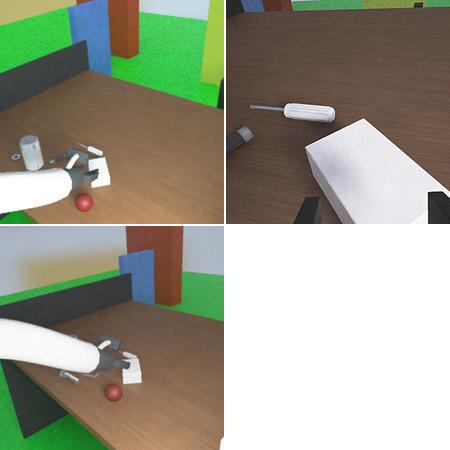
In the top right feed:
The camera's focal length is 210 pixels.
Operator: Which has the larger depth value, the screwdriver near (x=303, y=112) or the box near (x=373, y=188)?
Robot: the screwdriver
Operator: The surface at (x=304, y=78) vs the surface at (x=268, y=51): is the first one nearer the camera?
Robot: yes
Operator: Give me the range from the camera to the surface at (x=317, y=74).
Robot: 37.5 cm
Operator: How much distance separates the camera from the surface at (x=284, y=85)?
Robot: 35.6 cm
